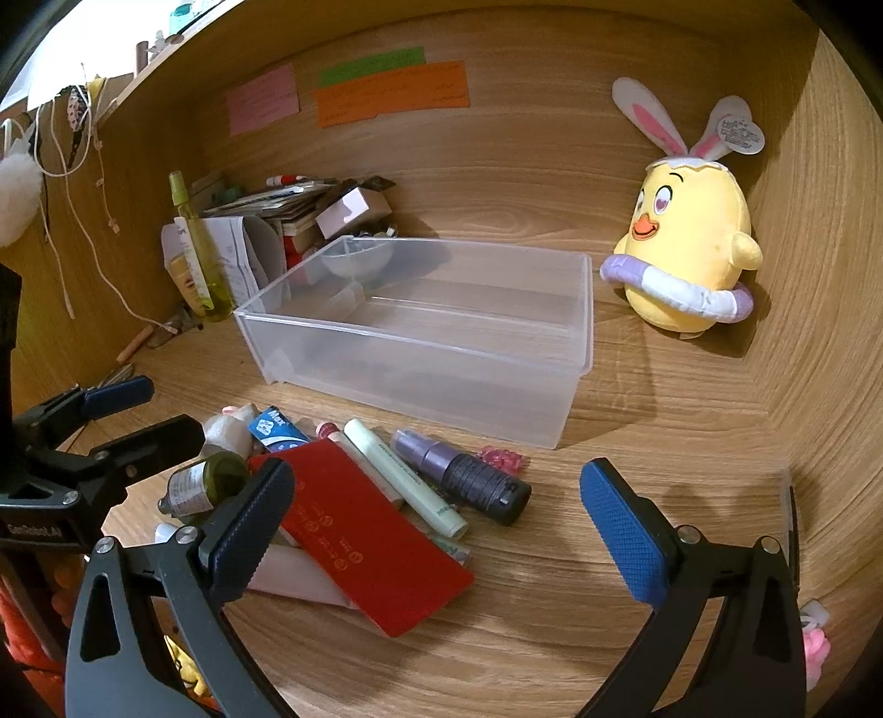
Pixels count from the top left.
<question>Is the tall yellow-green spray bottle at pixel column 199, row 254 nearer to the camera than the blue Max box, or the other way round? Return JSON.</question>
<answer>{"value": "blue Max box"}</answer>
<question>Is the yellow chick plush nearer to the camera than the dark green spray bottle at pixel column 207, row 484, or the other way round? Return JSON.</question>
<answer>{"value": "dark green spray bottle"}</answer>
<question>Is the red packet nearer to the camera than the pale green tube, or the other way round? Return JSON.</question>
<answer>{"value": "red packet"}</answer>
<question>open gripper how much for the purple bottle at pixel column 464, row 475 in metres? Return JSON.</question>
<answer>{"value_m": 0.026}</answer>
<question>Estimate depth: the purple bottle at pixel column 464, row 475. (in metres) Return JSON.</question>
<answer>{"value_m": 0.174}</answer>
